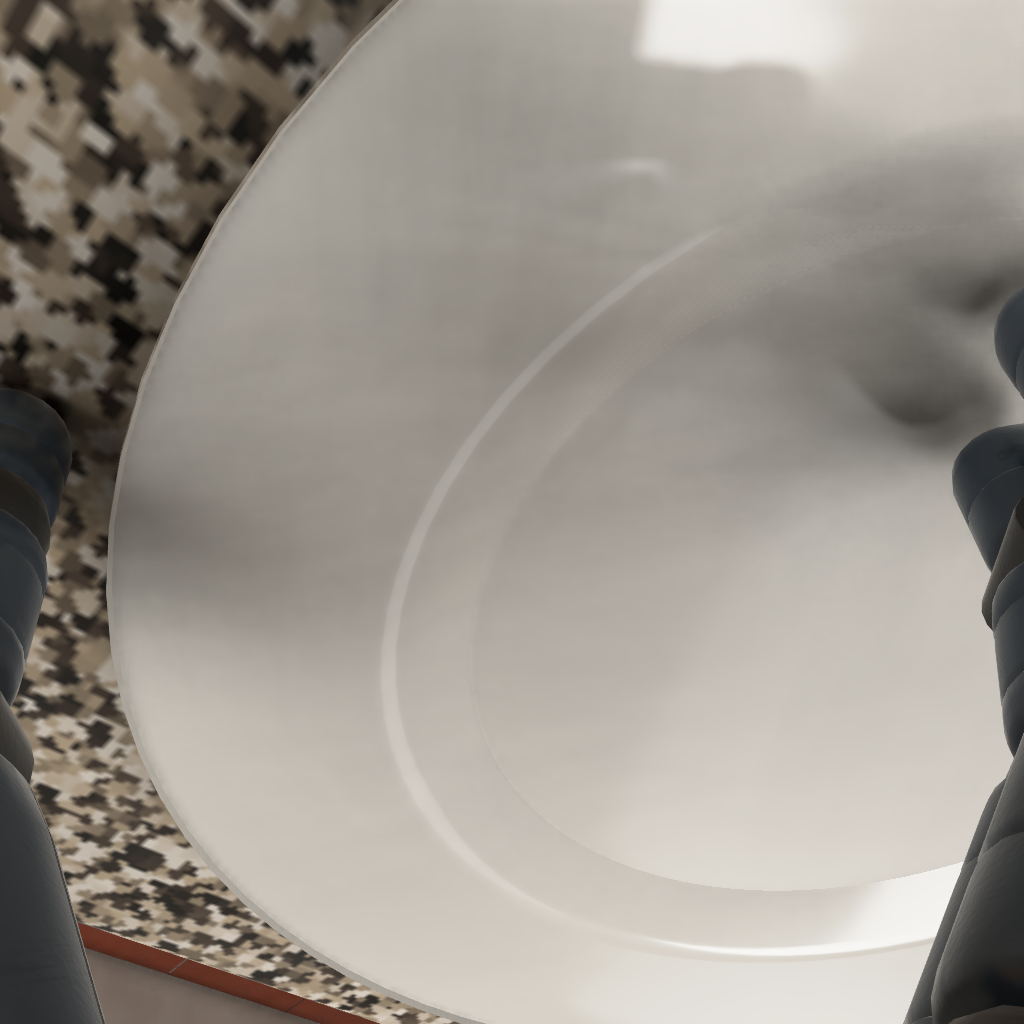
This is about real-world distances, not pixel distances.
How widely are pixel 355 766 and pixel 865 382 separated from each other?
0.362ft

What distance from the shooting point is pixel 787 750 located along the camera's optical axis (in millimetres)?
184

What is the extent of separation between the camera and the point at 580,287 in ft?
0.363

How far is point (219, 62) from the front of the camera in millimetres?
107

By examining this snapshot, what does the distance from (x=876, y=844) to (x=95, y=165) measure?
209 millimetres

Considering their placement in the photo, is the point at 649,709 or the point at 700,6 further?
the point at 649,709

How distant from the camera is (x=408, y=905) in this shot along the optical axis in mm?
188

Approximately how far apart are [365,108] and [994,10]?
6.9 cm

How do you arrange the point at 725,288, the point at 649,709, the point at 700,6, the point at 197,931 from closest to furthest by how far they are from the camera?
the point at 700,6, the point at 725,288, the point at 649,709, the point at 197,931

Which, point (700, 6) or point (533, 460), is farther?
point (533, 460)

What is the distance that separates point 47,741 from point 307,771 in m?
0.057

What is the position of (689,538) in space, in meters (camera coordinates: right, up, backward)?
(0.030, -0.005, -0.149)

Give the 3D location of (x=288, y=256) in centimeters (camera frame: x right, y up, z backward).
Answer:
(-2.7, 3.0, -10.4)

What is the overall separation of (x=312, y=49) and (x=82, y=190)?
36 millimetres

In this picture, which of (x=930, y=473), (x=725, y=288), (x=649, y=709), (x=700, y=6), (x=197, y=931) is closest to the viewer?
(x=700, y=6)

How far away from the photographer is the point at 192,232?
4.66 inches

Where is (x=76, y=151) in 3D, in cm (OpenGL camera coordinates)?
(-5.6, 4.6, -11.2)

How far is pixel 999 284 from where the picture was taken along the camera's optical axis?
125mm

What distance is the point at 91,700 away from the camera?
0.169 m

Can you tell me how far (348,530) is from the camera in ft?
0.426

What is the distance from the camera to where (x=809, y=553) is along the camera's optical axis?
0.152 metres

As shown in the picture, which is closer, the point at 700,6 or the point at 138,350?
the point at 700,6

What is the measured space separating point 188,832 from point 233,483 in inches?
3.18
